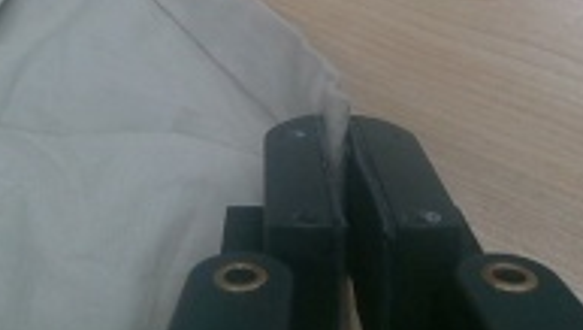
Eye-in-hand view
(1) So which is further, the spot at (155, 249) or the spot at (113, 80)?
Solution: the spot at (113, 80)
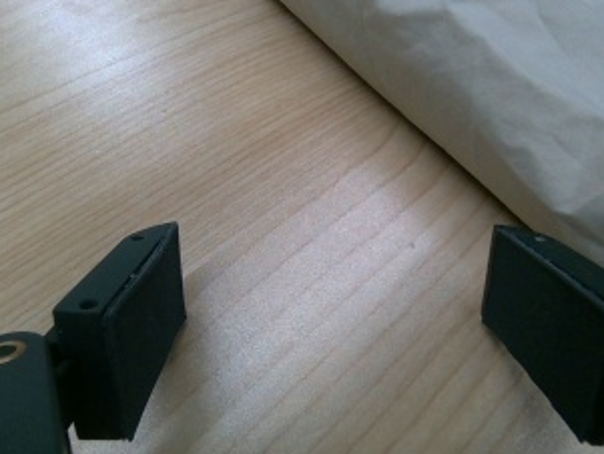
(2) So which is further, the spot at (253, 298) or the spot at (526, 358)?
Solution: the spot at (253, 298)
